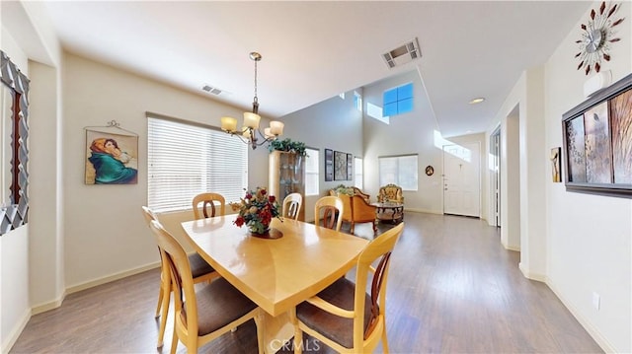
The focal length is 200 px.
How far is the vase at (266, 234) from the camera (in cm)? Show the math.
Endpoints: (252, 236), (282, 232)
Real size ~ 25.6 cm
Size in the image = sqrt((282 - 252)**2 + (236 - 232)**2) = 30 px
Distance = focal length * real size / size in the image = 200 * 25.6 / 30 = 170.7 cm
